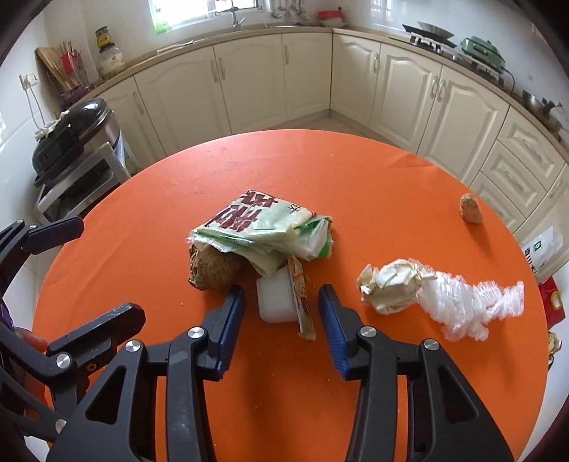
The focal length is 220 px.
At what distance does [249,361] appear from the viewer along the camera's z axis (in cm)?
10.8

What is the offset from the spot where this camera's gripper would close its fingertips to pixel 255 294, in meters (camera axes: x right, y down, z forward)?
(-0.016, 0.001, 0.003)

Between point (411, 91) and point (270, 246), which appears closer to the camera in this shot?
point (270, 246)

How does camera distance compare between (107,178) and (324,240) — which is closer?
(324,240)

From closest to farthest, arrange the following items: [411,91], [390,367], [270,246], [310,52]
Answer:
[390,367] < [270,246] < [411,91] < [310,52]

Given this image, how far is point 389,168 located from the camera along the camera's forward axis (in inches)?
7.45

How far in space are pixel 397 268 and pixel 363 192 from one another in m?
0.086

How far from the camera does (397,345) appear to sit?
0.242 ft

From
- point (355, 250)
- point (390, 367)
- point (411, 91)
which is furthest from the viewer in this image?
point (411, 91)

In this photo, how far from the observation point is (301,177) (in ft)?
0.614

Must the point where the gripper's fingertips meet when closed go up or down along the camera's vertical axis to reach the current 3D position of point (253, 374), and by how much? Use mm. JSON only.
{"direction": "down", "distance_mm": 42}

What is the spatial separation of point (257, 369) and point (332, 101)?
73.69 inches

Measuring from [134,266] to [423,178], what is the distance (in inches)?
10.86

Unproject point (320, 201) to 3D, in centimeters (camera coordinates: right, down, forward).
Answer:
(3.2, -2.6, 17.0)

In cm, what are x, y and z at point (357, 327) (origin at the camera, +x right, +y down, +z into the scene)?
(3.3, 4.0, 8.2)

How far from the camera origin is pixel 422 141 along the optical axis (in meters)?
1.056

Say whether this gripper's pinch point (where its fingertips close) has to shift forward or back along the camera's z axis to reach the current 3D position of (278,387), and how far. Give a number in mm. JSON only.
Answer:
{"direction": "back", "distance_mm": 31}

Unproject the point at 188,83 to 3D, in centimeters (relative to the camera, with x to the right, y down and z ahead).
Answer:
(-49.6, -81.7, 90.8)

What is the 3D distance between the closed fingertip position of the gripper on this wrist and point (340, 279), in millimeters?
38

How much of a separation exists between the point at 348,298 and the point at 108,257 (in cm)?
20.0

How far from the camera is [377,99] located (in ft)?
3.796

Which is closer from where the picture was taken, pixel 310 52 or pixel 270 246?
pixel 270 246

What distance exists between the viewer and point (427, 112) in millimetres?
904

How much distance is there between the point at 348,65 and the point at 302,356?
1.690 meters

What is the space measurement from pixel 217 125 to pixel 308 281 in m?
1.357

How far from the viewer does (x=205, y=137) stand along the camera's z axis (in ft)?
4.033

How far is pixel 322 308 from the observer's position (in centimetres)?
10.8
